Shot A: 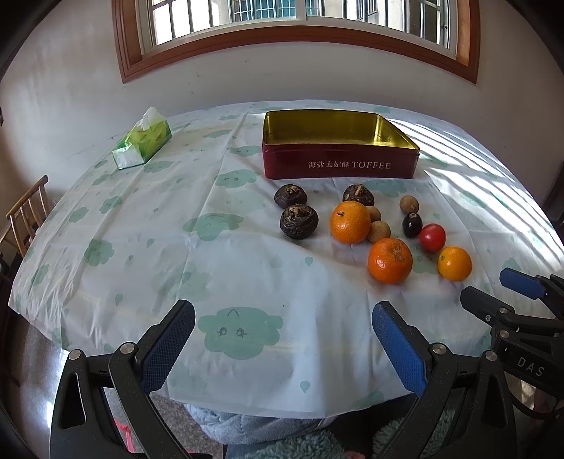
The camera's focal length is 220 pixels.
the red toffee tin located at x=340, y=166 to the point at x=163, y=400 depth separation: 6 inches
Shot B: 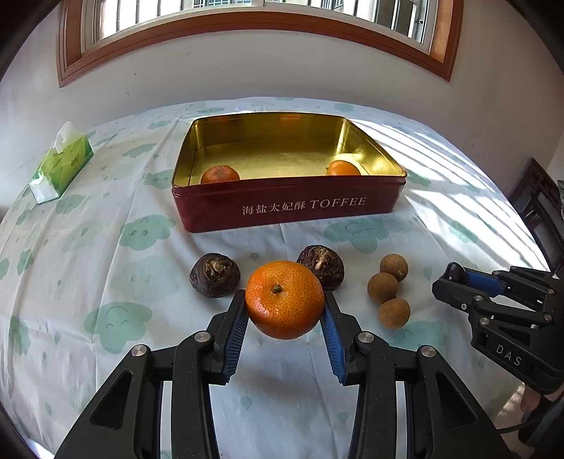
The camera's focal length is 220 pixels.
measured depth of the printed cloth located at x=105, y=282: 6 inches
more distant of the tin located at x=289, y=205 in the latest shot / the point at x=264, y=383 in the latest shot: the tin located at x=289, y=205 in the latest shot
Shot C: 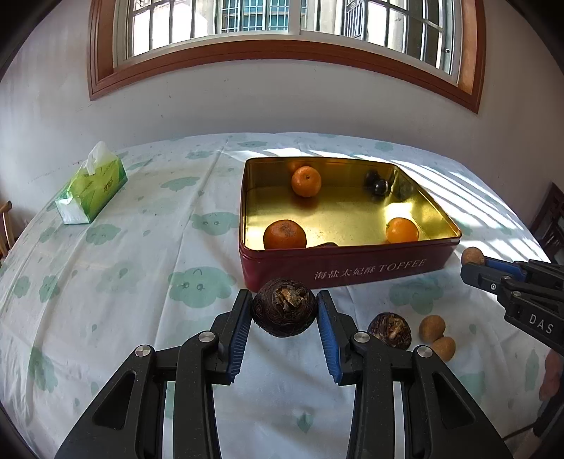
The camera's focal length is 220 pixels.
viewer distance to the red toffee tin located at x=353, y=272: 7 inches
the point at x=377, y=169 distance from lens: 12 inches
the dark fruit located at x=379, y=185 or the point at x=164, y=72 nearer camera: the dark fruit located at x=379, y=185
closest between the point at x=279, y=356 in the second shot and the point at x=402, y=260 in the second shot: the point at x=279, y=356 in the second shot
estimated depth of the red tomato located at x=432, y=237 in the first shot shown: 7 inches
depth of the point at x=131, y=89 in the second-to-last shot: 18 inches
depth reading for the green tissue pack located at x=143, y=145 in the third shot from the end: 14 inches
